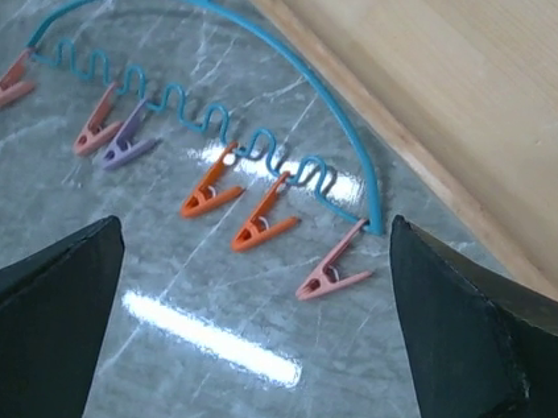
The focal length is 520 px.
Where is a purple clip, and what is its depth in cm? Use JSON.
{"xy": [122, 149], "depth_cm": 48.4}
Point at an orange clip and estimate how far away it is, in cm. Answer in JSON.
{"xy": [256, 228], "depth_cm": 41.6}
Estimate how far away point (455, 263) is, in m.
0.108
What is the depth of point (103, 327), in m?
0.132
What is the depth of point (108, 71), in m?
0.516
